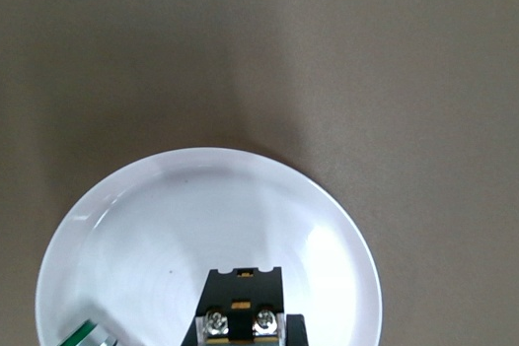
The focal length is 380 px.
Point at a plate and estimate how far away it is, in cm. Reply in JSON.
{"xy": [131, 253], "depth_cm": 21.1}
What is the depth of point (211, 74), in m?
0.20
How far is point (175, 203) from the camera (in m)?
0.21
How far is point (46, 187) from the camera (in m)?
0.21
